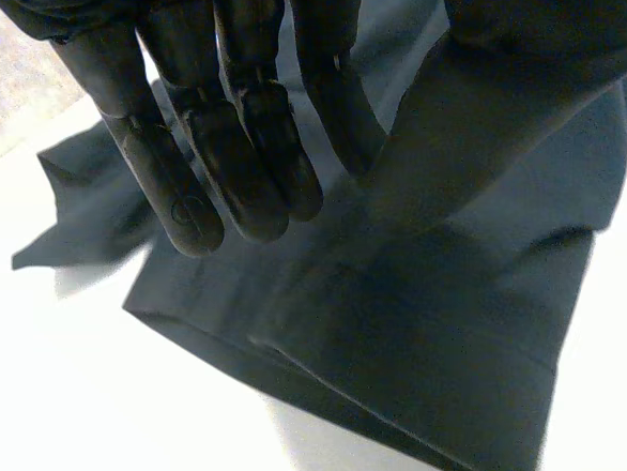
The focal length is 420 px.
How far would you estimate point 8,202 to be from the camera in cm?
45.9

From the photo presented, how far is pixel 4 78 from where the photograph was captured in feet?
2.05

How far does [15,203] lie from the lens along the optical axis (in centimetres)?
44.6

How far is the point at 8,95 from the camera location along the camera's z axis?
0.63 m

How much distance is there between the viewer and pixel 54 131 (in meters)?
0.62

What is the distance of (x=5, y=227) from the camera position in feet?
1.33

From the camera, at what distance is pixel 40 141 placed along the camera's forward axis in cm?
61.3
